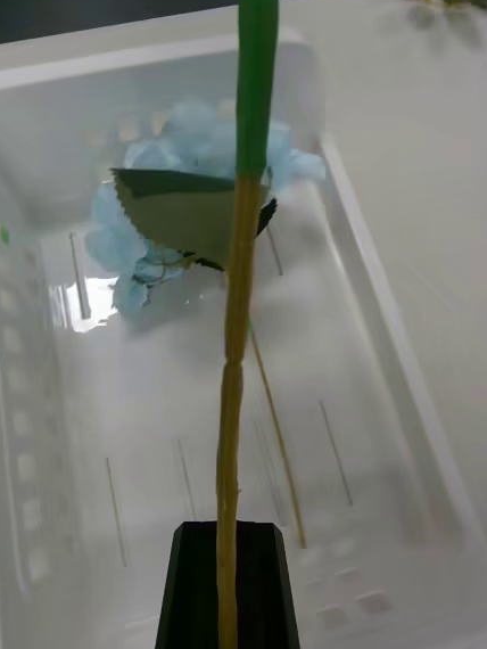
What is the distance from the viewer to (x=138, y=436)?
1.047 ft

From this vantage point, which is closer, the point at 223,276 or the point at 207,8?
the point at 223,276

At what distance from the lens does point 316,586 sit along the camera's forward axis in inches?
11.51

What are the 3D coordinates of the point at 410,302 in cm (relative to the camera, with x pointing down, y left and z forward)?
(-1.9, -13.8, 37.2)

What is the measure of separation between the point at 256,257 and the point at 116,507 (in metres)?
0.21

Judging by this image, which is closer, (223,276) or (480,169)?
(223,276)

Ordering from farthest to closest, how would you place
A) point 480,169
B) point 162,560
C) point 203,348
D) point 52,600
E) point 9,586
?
1. point 480,169
2. point 203,348
3. point 162,560
4. point 52,600
5. point 9,586

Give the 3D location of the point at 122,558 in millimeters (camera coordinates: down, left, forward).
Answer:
(154, 80, 295)

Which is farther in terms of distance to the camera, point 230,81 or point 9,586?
point 230,81

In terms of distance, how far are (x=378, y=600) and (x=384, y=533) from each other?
4.1cm

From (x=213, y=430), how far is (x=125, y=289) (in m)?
0.13

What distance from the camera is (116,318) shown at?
342 millimetres

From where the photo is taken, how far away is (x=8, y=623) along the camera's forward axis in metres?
0.21

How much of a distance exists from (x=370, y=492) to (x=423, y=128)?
0.34 meters

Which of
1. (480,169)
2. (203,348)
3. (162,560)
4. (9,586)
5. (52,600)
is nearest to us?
(9,586)

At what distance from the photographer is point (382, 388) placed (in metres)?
0.34

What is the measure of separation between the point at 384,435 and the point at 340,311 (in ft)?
0.33

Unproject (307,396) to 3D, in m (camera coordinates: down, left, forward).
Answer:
(0.054, -0.048, 0.337)

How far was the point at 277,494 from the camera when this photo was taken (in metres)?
0.32

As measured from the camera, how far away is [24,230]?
340 millimetres

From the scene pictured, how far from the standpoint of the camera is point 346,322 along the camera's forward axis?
1.169 ft

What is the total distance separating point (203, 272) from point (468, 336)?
22.2 cm

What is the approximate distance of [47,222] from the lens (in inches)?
14.00
